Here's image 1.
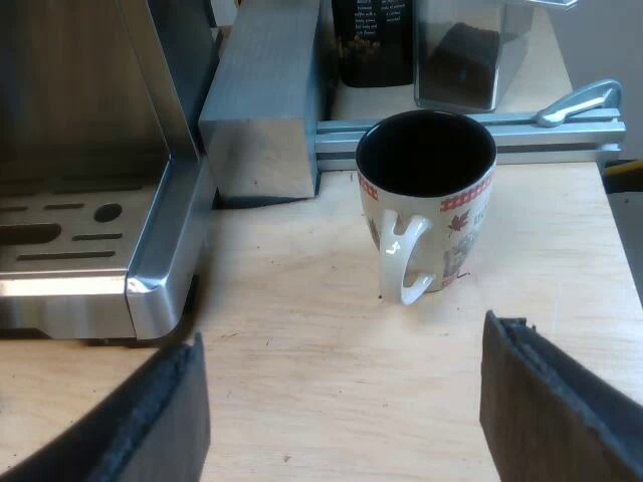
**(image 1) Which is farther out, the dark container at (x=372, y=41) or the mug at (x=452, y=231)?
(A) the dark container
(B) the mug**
A

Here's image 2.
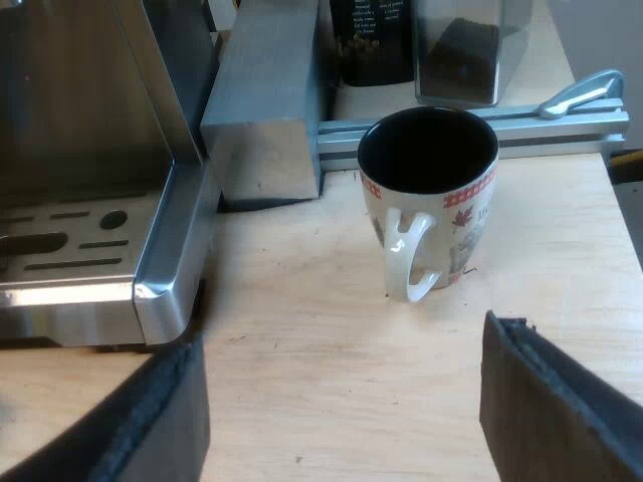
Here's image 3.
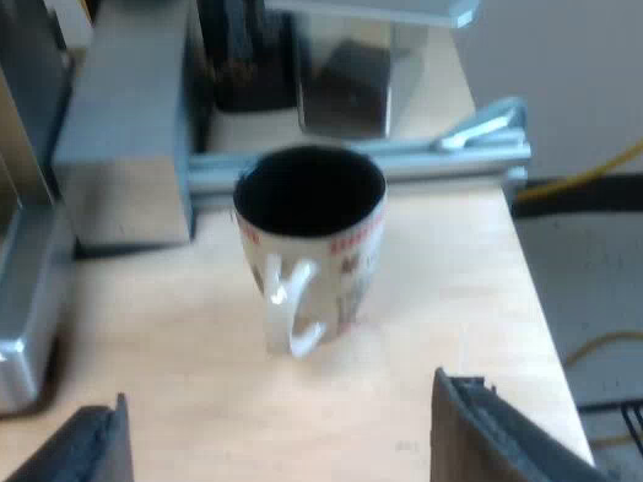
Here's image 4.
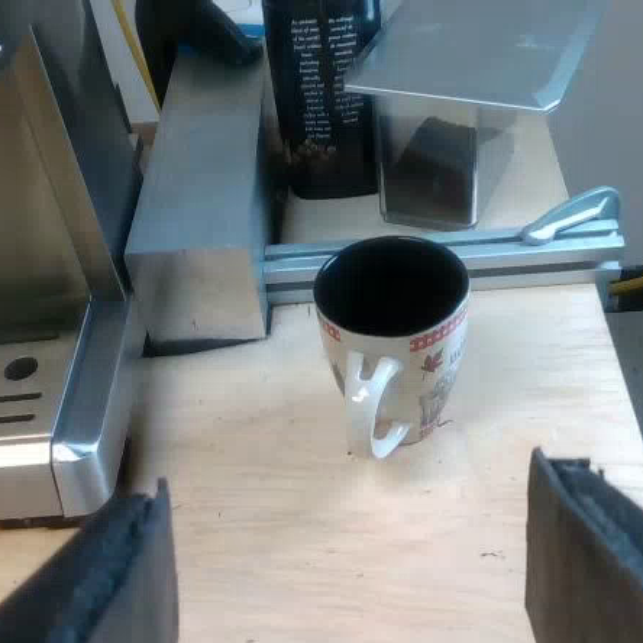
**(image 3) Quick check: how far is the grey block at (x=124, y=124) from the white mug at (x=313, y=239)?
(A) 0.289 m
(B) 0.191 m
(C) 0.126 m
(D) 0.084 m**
B

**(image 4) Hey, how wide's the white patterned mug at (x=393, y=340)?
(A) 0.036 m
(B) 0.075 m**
B

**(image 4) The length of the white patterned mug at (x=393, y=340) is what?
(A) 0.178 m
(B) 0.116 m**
B

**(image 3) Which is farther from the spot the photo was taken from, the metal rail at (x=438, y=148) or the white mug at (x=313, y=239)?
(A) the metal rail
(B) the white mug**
A

